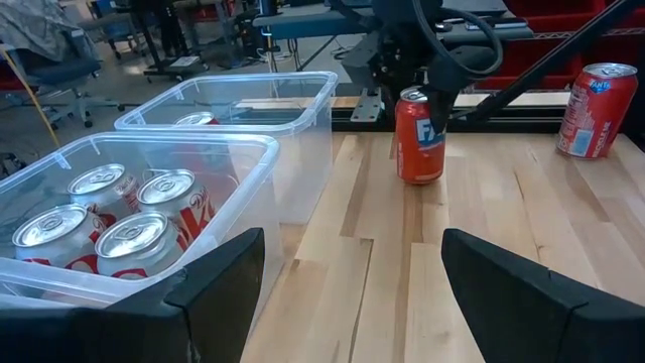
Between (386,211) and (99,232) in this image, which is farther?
(386,211)

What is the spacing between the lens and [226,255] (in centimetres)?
8.2

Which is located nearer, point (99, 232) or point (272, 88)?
point (99, 232)

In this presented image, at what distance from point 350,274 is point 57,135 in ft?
13.167

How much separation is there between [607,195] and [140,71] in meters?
5.655

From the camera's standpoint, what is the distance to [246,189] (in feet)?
0.809

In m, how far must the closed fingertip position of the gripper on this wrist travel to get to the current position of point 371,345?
0.219

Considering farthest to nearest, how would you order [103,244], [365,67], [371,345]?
[365,67] → [371,345] → [103,244]

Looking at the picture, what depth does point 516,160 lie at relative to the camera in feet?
1.604

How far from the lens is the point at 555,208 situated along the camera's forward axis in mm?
397

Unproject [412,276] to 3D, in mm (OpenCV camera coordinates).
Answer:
(92, 96, 342)

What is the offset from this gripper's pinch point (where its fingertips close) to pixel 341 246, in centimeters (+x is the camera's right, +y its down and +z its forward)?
(0.9, 5.4, 28.0)

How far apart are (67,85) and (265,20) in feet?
11.241

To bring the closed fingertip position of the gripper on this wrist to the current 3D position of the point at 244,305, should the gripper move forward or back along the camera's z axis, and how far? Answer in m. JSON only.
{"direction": "back", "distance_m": 0.024}

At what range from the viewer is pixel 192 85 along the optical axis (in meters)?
0.504

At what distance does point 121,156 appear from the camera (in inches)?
14.52

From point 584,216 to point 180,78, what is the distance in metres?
4.731

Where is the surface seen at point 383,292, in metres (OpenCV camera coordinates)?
(0.059, 0.109, 0.330)

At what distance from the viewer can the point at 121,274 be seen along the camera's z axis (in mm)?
237

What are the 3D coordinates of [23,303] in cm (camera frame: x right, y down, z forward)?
(-16.5, 6.5, 17.7)

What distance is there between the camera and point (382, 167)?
51.6 centimetres

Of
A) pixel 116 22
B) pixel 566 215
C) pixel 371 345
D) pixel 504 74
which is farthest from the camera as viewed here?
pixel 116 22

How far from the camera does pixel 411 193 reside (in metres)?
0.457

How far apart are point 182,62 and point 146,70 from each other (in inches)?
21.80

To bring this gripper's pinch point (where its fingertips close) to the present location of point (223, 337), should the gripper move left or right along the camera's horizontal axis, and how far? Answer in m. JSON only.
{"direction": "left", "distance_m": 0.033}

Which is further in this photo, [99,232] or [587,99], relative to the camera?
[587,99]

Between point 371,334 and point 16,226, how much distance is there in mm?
345
